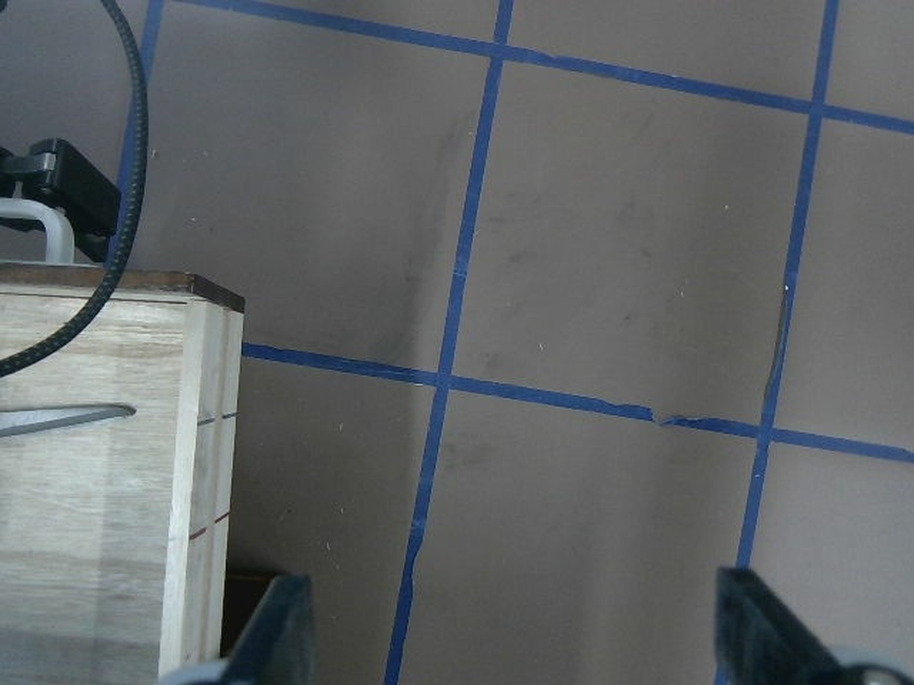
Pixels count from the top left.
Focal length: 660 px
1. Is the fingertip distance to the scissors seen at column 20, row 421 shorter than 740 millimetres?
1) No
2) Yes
2
